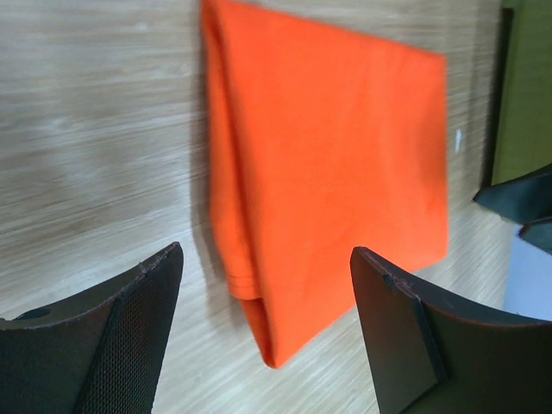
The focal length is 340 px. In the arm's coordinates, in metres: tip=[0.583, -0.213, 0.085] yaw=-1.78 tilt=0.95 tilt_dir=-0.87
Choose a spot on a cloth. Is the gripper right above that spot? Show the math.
Cloth: at (329, 118)
Going straight down, the gripper lands at: (211, 230)
Gap right in the picture ≈ 0.081 m
Gap up in the picture ≈ 0.063 m
Picture right, in the arm's axes = (cos(yaw), sin(yaw)) = (cos(-1.78), sin(-1.78)) = (-0.208, -0.978)
Picture up, in the arm's axes = (-sin(yaw), cos(yaw)) = (0.978, -0.208)
Move = gap right * picture right + gap up * picture up = 0.081 * (-0.208, -0.978) + 0.063 * (0.978, -0.208) = (0.045, -0.092) m
Target = tip + move = (0.583, -0.213) + (0.045, -0.092) = (0.628, -0.305) m
Length of the move = sqrt(0.045^2 + (-0.092)^2) = 0.102 m
Lined up (within 0.02 m)? 0.102 >= 0.02, so no
